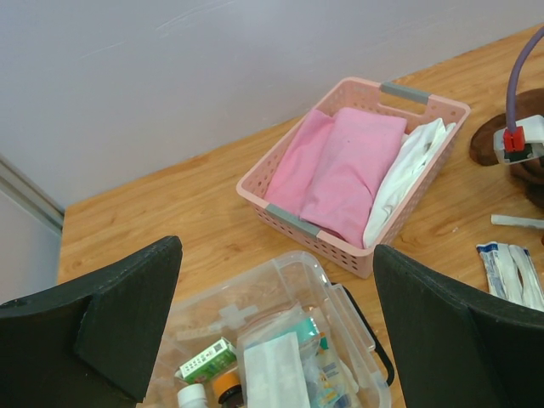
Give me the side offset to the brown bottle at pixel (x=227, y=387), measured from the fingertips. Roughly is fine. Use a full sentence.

Compared with the fingertips, the brown bottle at pixel (x=227, y=387) sits off to the side by 52 mm to the left.

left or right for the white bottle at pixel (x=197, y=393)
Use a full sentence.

Relative to the gripper, the white bottle at pixel (x=197, y=393) is on the left.

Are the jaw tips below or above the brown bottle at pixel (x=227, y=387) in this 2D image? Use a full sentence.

In the 2D image, the jaw tips are above the brown bottle at pixel (x=227, y=387).

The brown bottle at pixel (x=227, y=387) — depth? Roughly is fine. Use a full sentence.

The camera sees the brown bottle at pixel (x=227, y=387) at a depth of 347 mm.

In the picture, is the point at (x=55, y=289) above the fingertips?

No.

